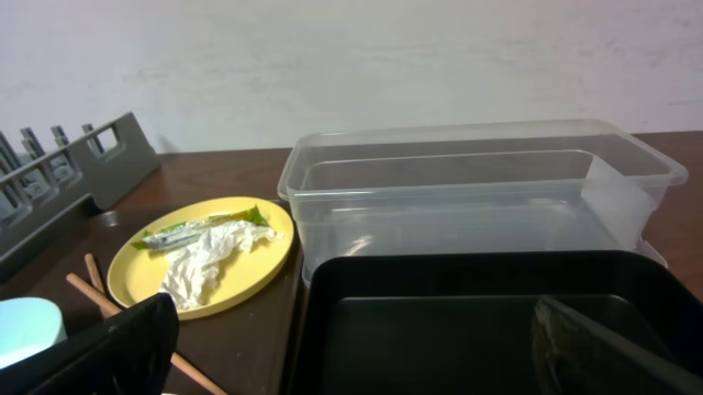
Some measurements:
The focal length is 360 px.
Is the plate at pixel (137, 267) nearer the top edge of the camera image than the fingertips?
Yes.
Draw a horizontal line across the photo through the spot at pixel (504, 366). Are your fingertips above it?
Yes.
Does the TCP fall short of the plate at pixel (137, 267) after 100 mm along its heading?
Yes.
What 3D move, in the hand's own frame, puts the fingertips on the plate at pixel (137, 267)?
8.7 in left, 5.9 in down, 9.1 in forward.
